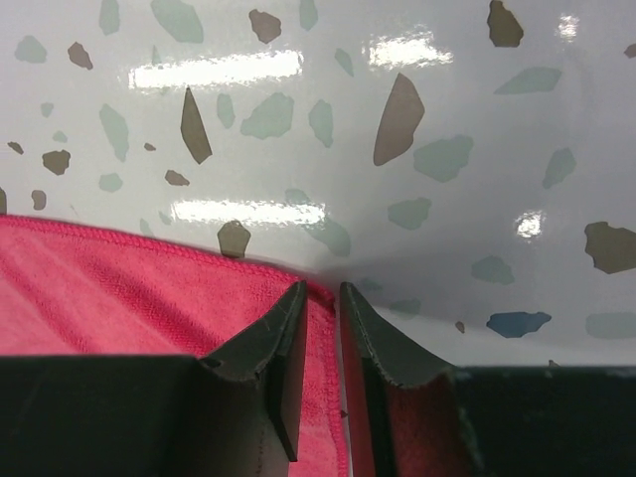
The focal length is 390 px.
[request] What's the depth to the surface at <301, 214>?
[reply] Around 144 mm.
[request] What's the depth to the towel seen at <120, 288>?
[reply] Around 190 mm.
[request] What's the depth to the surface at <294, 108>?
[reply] Around 127 mm.
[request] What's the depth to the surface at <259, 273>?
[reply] Around 160 mm.
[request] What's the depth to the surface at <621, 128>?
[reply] Around 100 mm.
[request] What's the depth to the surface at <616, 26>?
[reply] Around 92 mm.
